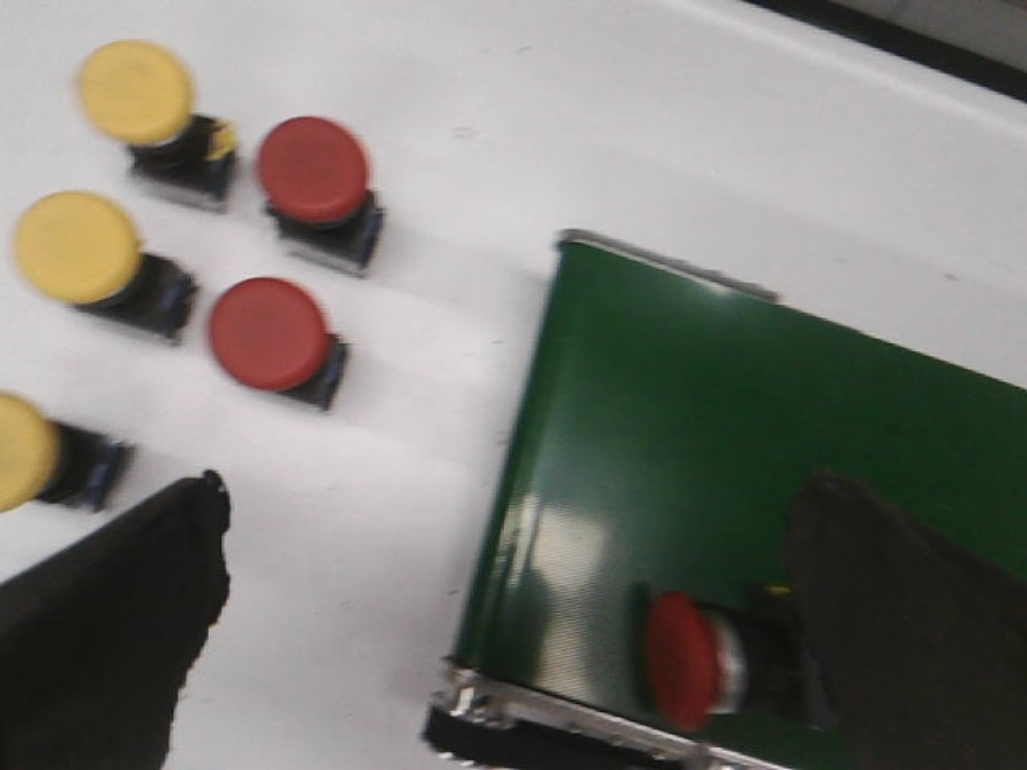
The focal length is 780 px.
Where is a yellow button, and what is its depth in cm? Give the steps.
Pixel: (29, 440)
Edges: (30, 405), (30, 499)
Span in the image = 499 - 405 = 94 px
Actual span: about 2.8 cm
Depth = focal length * actual span / span in the image = 780 * 2.8 / 94 = 23.2 cm
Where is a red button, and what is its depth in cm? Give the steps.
Pixel: (265, 329)
Edges: (242, 283), (293, 385)
Span in the image = sqrt((293 - 242)^2 + (385 - 283)^2) = 114 px
Actual span: about 3.7 cm
Depth = focal length * actual span / span in the image = 780 * 3.7 / 114 = 25.3 cm
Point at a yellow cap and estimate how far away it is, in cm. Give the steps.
Pixel: (133, 84)
Edges: (134, 40), (134, 143)
Span in the image = 143 - 40 = 103 px
Actual span: about 3.6 cm
Depth = focal length * actual span / span in the image = 780 * 3.6 / 103 = 27.3 cm
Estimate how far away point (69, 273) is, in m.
0.248
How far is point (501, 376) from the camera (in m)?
0.335
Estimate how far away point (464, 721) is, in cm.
23.8
